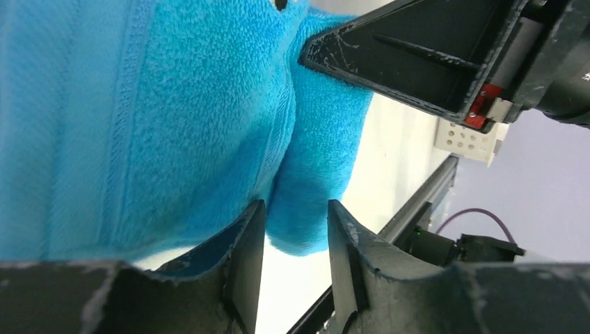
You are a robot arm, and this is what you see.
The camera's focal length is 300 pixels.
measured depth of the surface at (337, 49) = 146 mm
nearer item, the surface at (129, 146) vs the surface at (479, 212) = the surface at (129, 146)
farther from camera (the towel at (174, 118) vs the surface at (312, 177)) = the surface at (312, 177)
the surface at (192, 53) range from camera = 105 mm
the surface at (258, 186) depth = 147 mm
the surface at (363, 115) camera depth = 163 mm
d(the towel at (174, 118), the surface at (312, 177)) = 76 mm
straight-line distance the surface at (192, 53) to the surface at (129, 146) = 38 mm
